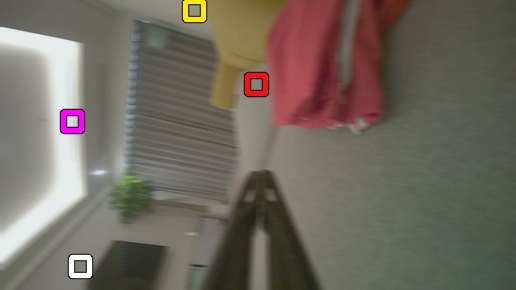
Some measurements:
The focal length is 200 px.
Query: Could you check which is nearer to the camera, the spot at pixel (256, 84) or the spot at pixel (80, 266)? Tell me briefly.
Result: It looks like the spot at pixel (256, 84) is nearer.
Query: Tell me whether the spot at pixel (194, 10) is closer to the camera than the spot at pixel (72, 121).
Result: Yes
